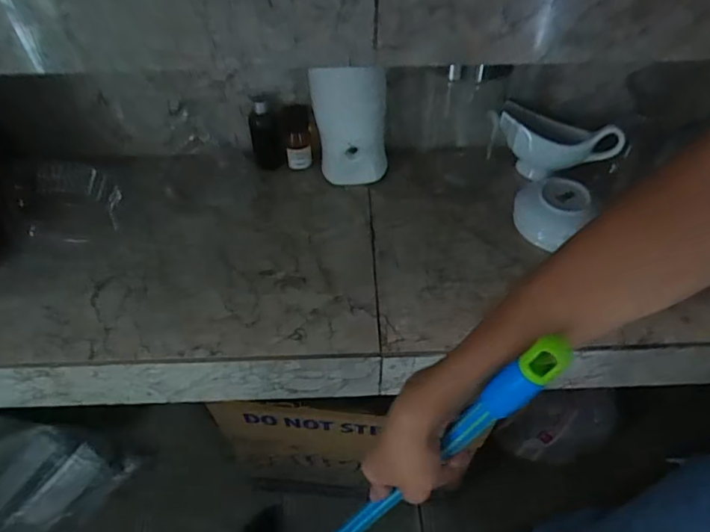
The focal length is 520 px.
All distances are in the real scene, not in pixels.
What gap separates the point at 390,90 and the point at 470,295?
0.274 m

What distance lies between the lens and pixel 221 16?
0.415 meters

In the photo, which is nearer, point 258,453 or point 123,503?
point 258,453

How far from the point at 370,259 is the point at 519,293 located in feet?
0.863

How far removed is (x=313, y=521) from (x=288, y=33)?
3.608 feet

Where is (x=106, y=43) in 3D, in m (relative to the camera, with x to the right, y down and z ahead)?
(-0.202, -0.180, 0.424)

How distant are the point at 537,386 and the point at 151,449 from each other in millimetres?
1150

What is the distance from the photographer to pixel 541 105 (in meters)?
0.664

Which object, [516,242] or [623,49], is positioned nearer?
[623,49]

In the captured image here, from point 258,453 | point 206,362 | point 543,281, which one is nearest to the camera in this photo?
point 543,281

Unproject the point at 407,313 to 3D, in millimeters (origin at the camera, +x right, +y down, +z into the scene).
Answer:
(54, 49, 538)

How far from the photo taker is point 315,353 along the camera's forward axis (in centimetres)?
50.7

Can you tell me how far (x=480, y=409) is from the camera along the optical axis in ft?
1.180

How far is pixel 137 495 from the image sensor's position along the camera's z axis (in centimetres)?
118.4

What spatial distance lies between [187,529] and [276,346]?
88.5cm

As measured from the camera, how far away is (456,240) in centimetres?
60.0

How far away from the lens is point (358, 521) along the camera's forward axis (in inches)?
21.58

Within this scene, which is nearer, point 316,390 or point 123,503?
point 316,390

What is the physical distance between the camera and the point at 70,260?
22.56 inches

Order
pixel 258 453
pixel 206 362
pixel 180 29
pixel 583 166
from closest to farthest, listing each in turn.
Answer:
pixel 180 29, pixel 206 362, pixel 583 166, pixel 258 453

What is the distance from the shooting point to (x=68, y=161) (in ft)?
2.005

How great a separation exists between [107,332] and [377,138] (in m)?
0.365

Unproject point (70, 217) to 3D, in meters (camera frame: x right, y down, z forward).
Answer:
(-0.326, -0.055, 0.599)
